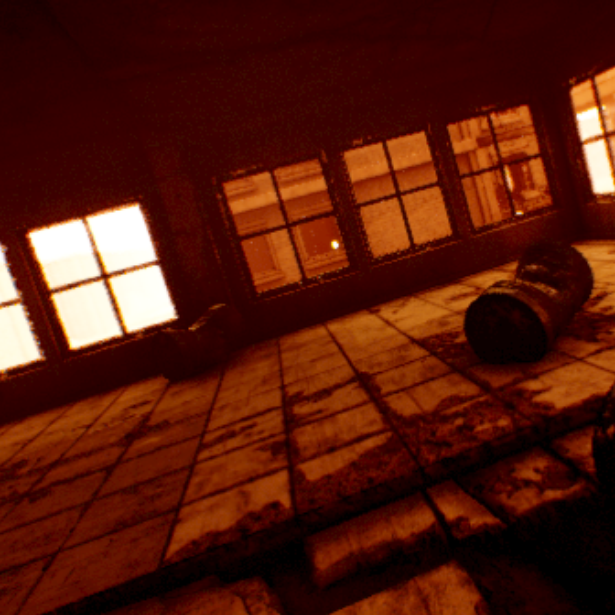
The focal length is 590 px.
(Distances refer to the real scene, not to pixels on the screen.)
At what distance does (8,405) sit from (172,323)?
1.91m

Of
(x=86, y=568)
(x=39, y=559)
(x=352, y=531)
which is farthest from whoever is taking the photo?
(x=39, y=559)

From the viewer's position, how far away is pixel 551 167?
7.29 metres

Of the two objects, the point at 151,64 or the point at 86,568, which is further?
the point at 151,64

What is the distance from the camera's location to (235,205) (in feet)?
65.4

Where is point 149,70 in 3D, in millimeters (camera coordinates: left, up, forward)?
(1144, 1789, 4585)

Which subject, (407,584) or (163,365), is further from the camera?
(163,365)

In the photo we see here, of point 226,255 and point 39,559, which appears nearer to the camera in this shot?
point 39,559

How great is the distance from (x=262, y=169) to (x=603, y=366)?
5084 mm

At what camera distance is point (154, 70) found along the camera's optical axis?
461cm

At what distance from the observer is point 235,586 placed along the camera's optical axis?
237 centimetres

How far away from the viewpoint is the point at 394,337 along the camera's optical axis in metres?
5.13

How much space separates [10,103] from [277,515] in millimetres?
3964

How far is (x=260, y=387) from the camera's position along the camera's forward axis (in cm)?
493

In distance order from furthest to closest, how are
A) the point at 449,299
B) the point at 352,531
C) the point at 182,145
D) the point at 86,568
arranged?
the point at 182,145
the point at 449,299
the point at 86,568
the point at 352,531

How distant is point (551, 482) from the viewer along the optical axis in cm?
221

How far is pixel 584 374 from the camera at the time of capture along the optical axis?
2.88m

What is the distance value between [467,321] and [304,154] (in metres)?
4.19

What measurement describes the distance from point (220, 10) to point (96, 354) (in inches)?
176

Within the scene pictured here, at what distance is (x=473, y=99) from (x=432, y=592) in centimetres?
654

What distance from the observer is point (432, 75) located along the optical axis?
272 inches

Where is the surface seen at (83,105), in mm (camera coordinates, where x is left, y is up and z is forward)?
(1863, 1752, 5365)

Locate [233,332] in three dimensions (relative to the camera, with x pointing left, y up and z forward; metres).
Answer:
(0.74, -0.25, 6.55)
